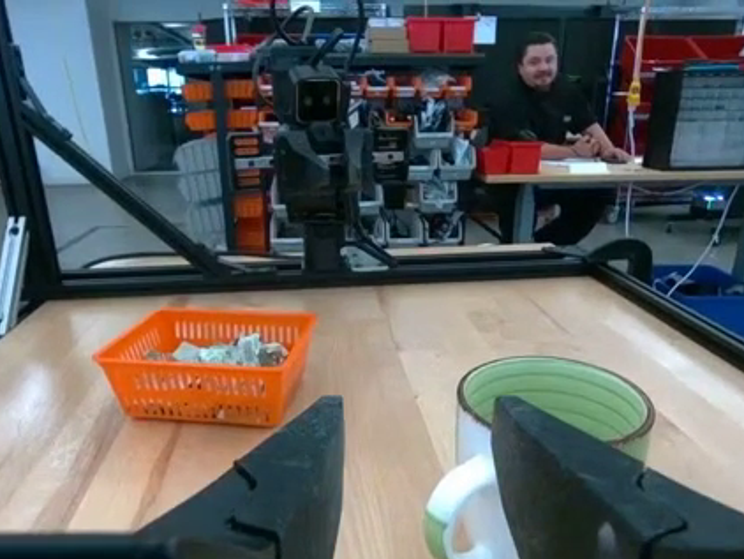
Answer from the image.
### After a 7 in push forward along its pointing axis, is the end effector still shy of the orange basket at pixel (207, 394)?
Yes

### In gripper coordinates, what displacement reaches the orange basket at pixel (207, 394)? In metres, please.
Left by 0.126 m; down by 0.143 m; forward by 0.281 m

